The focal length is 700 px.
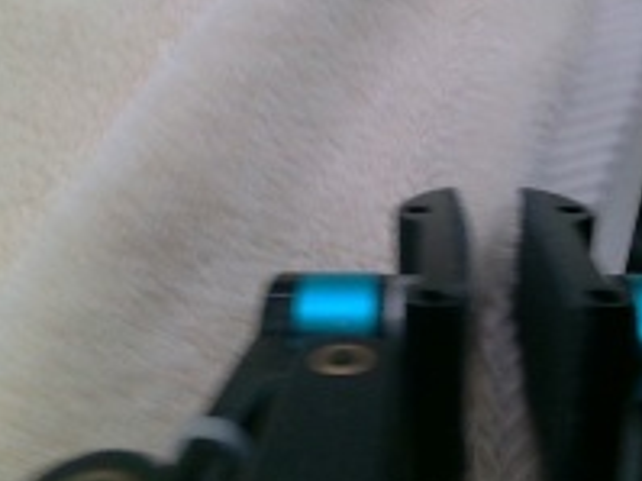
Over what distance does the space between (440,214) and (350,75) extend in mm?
76

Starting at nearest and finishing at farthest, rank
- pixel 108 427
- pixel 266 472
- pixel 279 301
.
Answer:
1. pixel 266 472
2. pixel 279 301
3. pixel 108 427

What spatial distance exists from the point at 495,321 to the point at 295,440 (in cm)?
6.7

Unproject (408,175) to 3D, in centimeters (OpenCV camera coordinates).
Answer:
(2.0, -1.4, 15.4)

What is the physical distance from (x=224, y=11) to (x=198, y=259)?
0.071 m

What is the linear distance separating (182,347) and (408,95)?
79 mm

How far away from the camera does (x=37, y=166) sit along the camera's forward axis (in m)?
0.172

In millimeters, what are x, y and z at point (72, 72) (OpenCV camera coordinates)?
(-61, -42, 184)

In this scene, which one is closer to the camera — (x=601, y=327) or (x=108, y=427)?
(x=601, y=327)

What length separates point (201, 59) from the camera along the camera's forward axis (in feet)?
0.571

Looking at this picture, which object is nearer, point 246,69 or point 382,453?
point 382,453

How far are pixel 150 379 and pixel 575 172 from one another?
98mm

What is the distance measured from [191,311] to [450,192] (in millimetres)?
55

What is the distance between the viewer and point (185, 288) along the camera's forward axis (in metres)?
0.141

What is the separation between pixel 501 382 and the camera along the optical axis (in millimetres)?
110

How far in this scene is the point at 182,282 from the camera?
14.2 cm

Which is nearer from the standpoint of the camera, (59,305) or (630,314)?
(630,314)

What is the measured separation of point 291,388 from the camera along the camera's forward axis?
2.67 inches

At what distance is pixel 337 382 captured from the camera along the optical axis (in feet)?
0.225

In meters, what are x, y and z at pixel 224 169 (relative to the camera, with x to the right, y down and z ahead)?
(-0.020, -0.016, 0.157)

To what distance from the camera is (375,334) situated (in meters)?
0.081

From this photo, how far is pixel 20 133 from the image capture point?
0.177 metres

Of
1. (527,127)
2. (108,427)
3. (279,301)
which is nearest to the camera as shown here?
(279,301)
